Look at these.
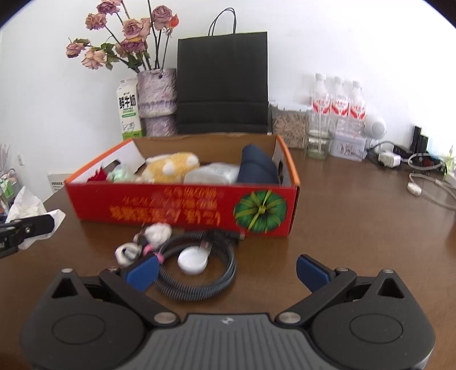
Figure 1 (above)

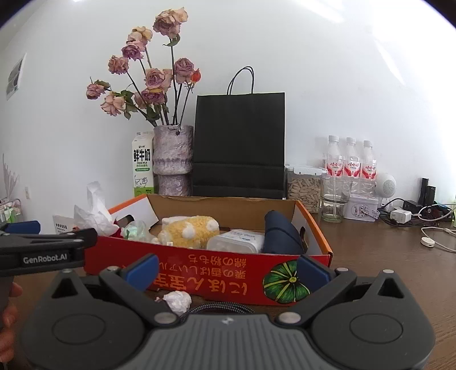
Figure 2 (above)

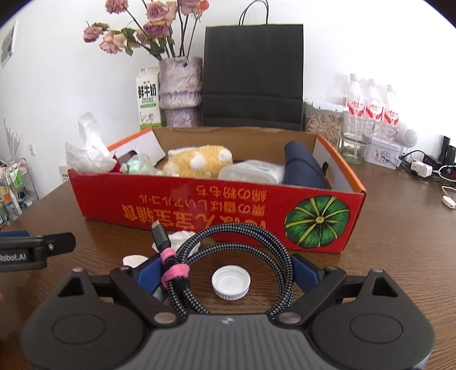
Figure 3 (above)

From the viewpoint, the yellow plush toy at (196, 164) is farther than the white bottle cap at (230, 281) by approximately 8.5 centimeters.
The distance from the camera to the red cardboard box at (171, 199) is 19.4 centimeters.
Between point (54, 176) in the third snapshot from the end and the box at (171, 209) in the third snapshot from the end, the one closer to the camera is the box at (171, 209) in the third snapshot from the end.
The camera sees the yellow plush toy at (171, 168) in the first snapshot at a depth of 30.2 centimeters.
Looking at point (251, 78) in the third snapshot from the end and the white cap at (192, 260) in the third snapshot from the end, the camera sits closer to the white cap at (192, 260) in the third snapshot from the end.
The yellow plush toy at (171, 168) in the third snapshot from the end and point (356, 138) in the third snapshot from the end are 48.8 centimeters apart.
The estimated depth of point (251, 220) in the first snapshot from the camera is 24.5 centimeters.
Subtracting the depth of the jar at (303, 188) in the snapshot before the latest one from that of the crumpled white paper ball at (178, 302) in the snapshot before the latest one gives -35.2 centimeters.
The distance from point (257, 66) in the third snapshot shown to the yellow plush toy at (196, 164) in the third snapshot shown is 36.5 centimeters.
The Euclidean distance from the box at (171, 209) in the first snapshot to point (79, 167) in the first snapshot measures 95.3 centimeters.
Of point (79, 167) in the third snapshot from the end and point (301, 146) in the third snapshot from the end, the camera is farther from point (79, 167) in the third snapshot from the end.
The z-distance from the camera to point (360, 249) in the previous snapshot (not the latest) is 34.7 centimeters.
